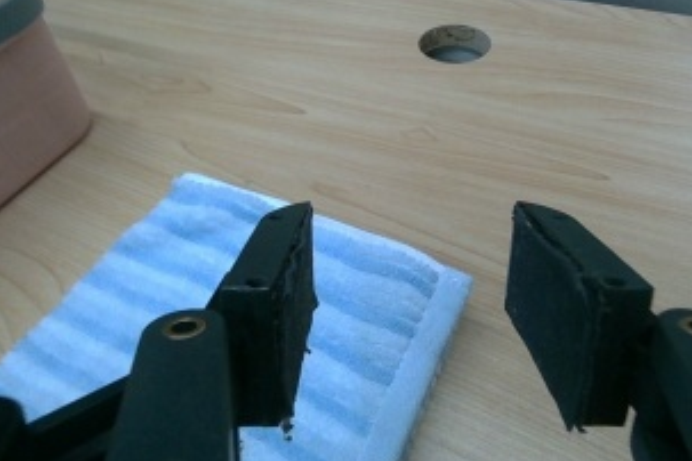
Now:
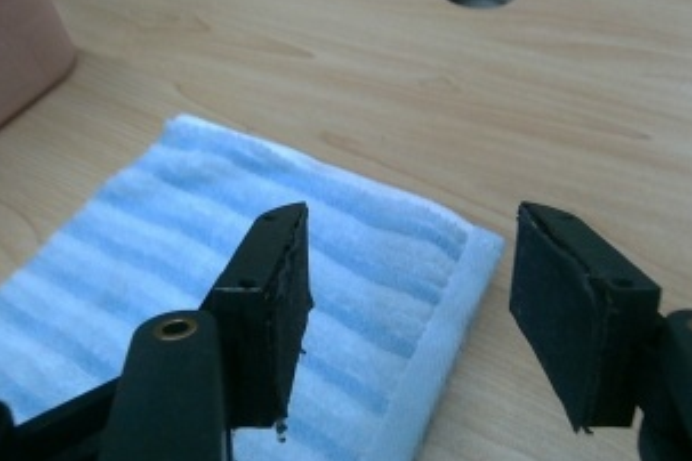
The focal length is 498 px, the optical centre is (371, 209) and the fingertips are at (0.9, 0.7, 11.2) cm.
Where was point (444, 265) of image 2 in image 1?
[418, 303]
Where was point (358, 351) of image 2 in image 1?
[345, 381]
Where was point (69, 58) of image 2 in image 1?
[86, 122]
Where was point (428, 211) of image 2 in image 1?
[404, 254]
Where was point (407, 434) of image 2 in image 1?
[387, 453]
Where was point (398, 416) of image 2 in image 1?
[379, 437]
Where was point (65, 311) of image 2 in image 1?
[87, 353]
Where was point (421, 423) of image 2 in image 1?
[399, 442]
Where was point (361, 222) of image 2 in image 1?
[347, 266]
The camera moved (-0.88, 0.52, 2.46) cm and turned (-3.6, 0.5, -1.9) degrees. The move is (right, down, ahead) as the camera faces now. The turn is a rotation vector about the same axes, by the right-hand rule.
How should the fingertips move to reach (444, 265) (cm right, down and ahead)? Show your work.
Same point in image 1: (418, 303)
Lens distortion: small
Without the rotation = (418, 303) rotated by (3.6, -0.5, 1.9) degrees = (411, 272)
Shift in x = 411 - 444 = -33 px
Pixels from centre = 411 - 371 = 40 px
Depth = (focal length * move right - pixels from centre * move ahead) / shift = (498 * (-0.88) - 40 * 2.46) / (-33) = (-438.24 - 98.4) / (-33) = -536.64 / (-33) = 16.3 cm
Right of the camera = (x - centre x) * depth / focal length = (444 - 371) * 16.3 / 498 = 2.4 cm
Down from the camera = (y - centre y) * depth / focal length = (265 - 209) * 16.3 / 498 = 1.8 cm
Offset = (right, down, depth) - fingertips = (2.4, 1.8, 16.3) - (0.9, 0.7, 11.2) = (1.5, 1.1, 5.1) cm
Would the fingertips close on that exact spot? no
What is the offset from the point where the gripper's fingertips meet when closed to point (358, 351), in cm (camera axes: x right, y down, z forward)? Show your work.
Same point in image 1: (345, 381)
Lens distortion: small
Without the rotation = (345, 381) rotated by (3.6, -0.5, 1.9) degrees = (336, 346)
Shift in x = 336 - 358 = -22 px
Pixels from centre = 336 - 371 = -35 px
Depth = (focal length * move right - pixels from centre * move ahead) / shift = (498 * (-0.88) - (-35) * 2.46) / (-22) = (-438.24 - (-86.1)) / (-22) = -352.14 / (-22) = 16.0 cm
Right of the camera = (x - centre x) * depth / focal length = (358 - 371) * 16.0 / 498 = -0.4 cm
Down from the camera = (y - centre y) * depth / focal length = (351 - 209) * 16.0 / 498 = 4.6 cm
Offset = (right, down, depth) - fingertips = (-0.4, 4.6, 16.0) - (0.9, 0.7, 11.2) = (-1.3, 3.9, 4.8) cm
Would the fingertips close on that exact spot? no
